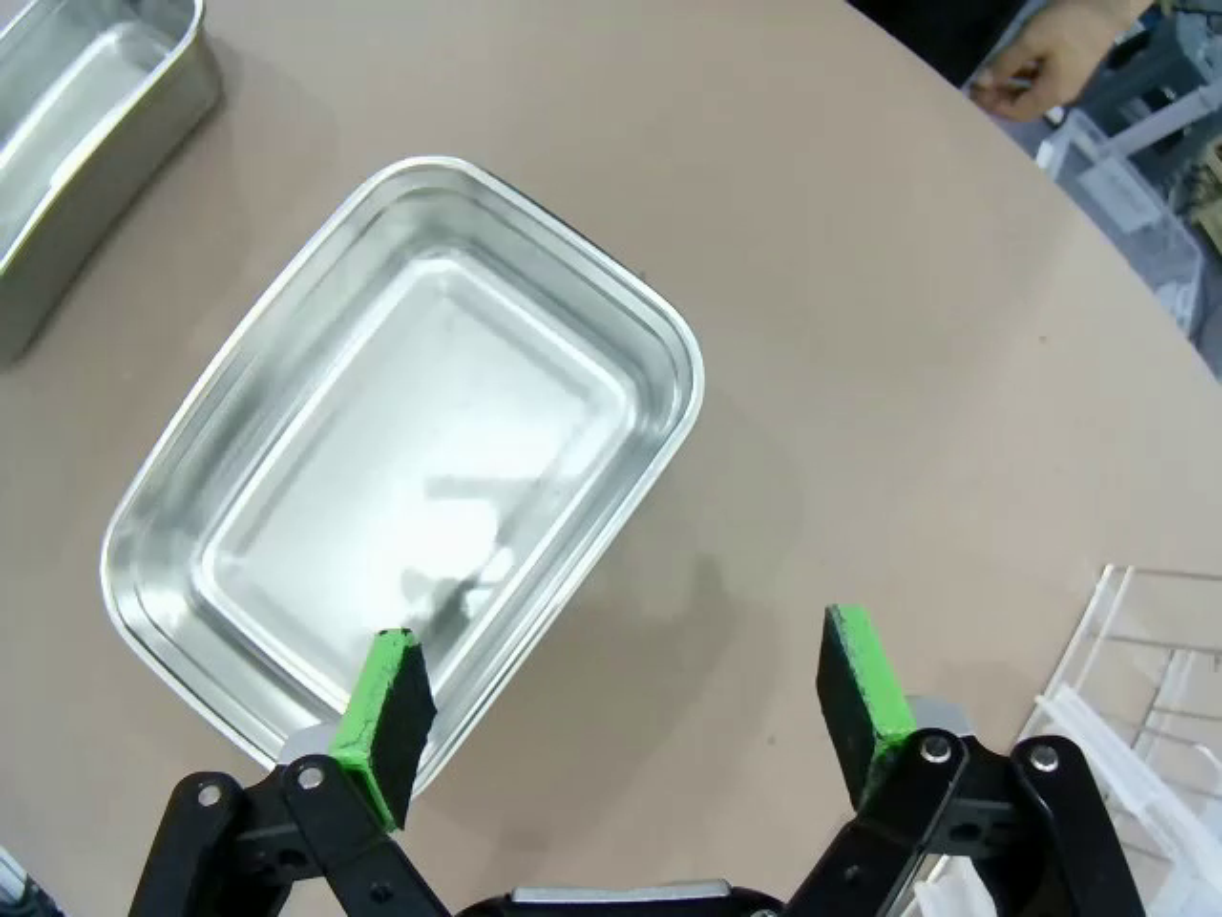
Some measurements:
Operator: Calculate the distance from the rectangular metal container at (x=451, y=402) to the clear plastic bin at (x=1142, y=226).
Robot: Approximately 1906 millimeters
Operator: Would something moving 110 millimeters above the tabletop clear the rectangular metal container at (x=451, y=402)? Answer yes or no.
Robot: Yes
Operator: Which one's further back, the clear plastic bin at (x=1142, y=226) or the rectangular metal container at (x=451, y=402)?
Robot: The clear plastic bin
